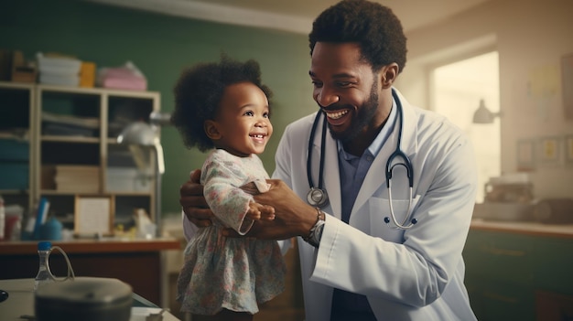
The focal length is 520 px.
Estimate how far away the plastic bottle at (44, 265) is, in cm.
118.1
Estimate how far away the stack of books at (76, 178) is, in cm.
365.8
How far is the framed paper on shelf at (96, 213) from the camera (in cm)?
315.0
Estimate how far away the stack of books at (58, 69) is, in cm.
361.2
